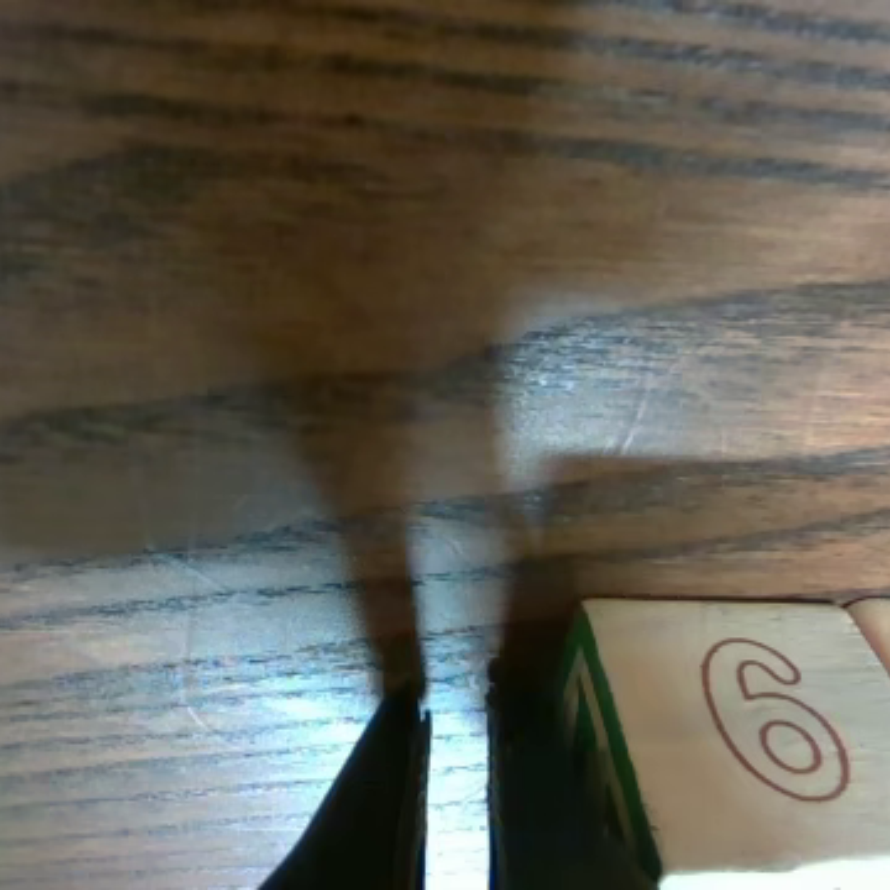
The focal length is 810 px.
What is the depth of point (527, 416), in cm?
7.1
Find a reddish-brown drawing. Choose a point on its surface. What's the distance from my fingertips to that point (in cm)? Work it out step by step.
Where the fingertips would meet: pixel (440, 731), depth: about 9.5 cm
Reddish-brown drawing: pixel (787, 750), depth: about 7.4 cm
Forward = object depth - fingertip depth = 7.4 - 9.5 = -2.1 cm
Right of the fingertips: about 3.3 cm
Down from the fingertips: about -0.5 cm
Straight-line distance = sqrt(forward^2 + right^2 + down^2) = sqrt((-2.1)^2 + 3.3^2 + (-0.5)^2) = 3.9 cm
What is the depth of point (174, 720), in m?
0.092
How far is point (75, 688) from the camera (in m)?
0.088
